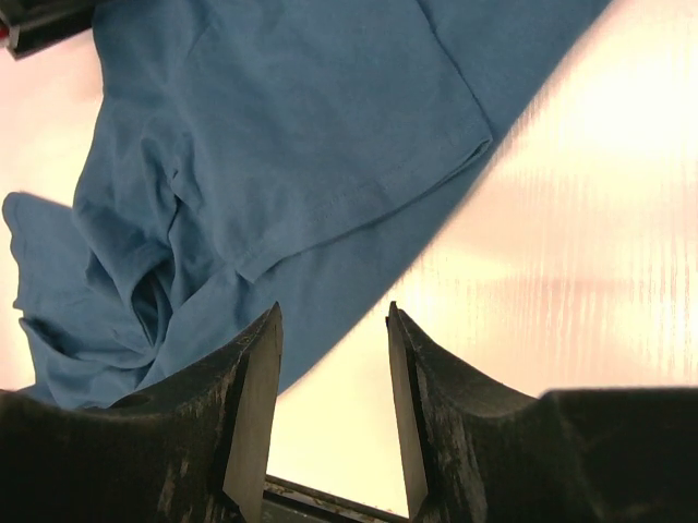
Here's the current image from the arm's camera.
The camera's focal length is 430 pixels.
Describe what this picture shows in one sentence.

A rumpled, partly folded blue cloth lies on a pale, shiny surface, with the dark jaws of a gripper reaching in from the bottom.

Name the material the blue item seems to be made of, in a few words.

Soft woven or knit fabric

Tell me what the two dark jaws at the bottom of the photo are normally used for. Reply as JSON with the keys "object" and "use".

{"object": "gripper jaws", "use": "grasping and holding objects"}

Does pixel (192, 444) or the point at pixel (360, 207) sit farther from the camera?

the point at pixel (360, 207)

Which one is farther, camera-wise: pixel (662, 55) or pixel (75, 132)?

pixel (75, 132)

